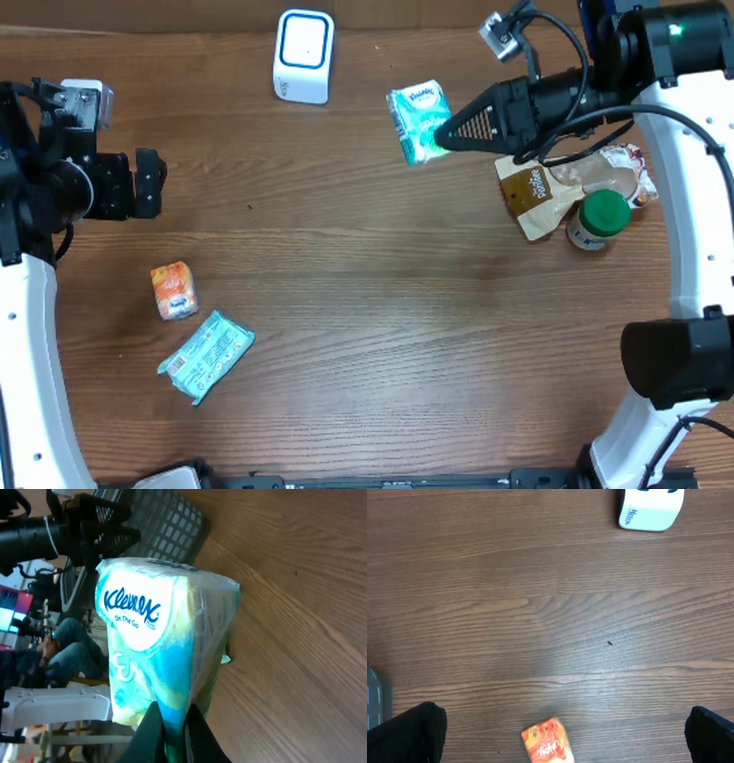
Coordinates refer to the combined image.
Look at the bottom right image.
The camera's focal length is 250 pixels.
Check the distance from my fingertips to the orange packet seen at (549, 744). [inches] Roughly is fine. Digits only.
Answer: 10
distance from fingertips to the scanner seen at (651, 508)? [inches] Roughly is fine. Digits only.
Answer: 15
